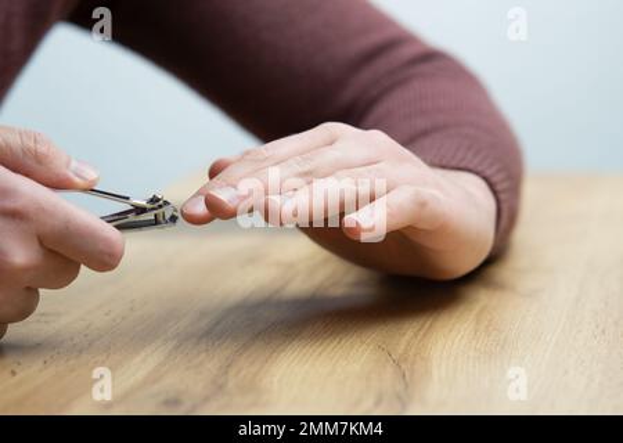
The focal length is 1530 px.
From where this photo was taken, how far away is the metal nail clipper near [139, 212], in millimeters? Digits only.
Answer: 655
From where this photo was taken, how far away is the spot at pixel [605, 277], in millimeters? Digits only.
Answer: 755
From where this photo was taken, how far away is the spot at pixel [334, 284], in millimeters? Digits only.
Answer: 752
